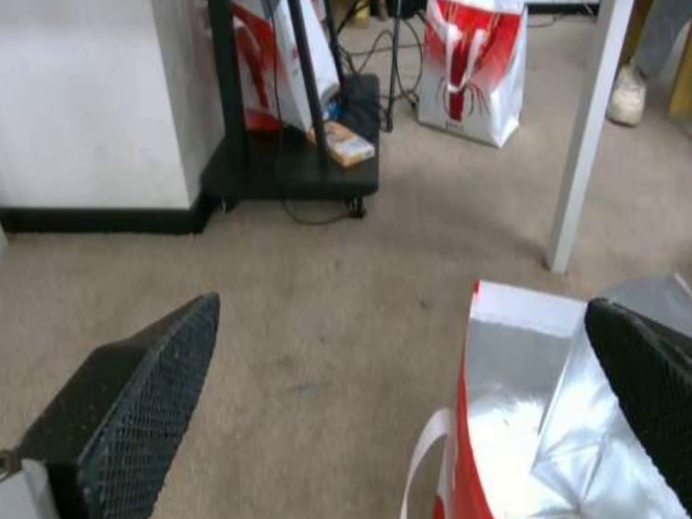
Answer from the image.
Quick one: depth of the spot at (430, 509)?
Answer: 57.0 centimeters
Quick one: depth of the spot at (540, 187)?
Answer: 118.9 centimeters
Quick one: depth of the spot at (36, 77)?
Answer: 91.7 centimeters
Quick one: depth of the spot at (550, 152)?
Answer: 134.7 centimeters
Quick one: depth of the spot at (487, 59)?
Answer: 127.4 centimeters
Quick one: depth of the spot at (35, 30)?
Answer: 87.9 centimeters
